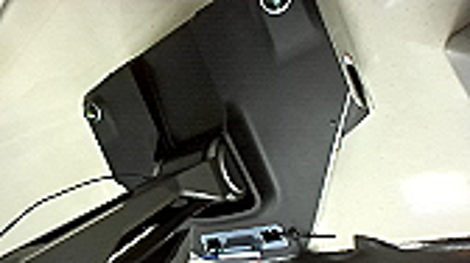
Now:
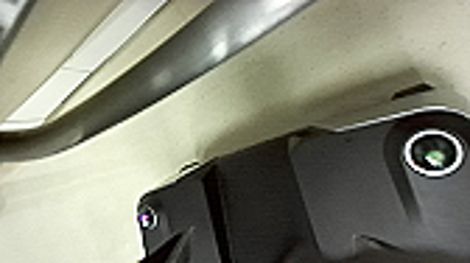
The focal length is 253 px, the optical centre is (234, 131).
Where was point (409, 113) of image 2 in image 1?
out of view
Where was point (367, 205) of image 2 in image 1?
[243, 49]
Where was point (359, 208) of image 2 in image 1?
[238, 53]
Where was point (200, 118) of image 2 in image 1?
[128, 29]
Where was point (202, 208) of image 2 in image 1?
[135, 91]
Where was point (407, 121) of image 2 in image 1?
out of view
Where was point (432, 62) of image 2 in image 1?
out of view
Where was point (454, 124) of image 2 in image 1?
out of view
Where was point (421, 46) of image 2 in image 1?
out of view
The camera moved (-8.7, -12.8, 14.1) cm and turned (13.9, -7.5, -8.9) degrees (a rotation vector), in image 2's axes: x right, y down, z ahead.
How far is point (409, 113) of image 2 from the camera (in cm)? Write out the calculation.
In image 1: out of view, so can't triangulate
Depth ≈ 31.6 cm
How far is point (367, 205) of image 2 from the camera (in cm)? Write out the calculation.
In image 1: (243, 49)
Lens distortion: small
Without the rotation = (243, 49) rotated by (-13.9, 7.5, 8.9) degrees = (283, 117)
Disparity in y = 117 - 205 = -88 px
Pixels from centre = 117 - 131 = -14 px
Depth = (focal length * move down - pixels from centre * move ahead) / disparity = (253 * (-12.8) - (-14) * 14.1) / (-88) = (-3238.4 - (-197.4)) / (-88) = -3041 / (-88) = 34.6 cm
